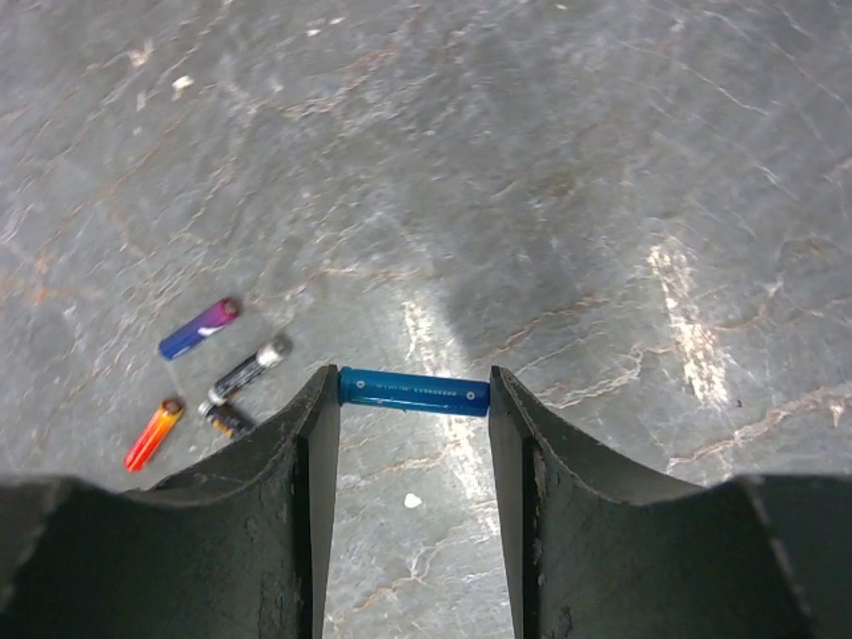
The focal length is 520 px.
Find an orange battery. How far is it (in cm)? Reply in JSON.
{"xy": [169, 412], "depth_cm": 24.1}
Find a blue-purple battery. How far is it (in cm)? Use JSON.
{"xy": [222, 312], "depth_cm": 22.1}
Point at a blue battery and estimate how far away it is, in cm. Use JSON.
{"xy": [427, 393], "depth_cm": 14.8}
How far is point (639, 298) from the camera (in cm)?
18.2
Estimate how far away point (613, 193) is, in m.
0.179
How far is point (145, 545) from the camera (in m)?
0.046
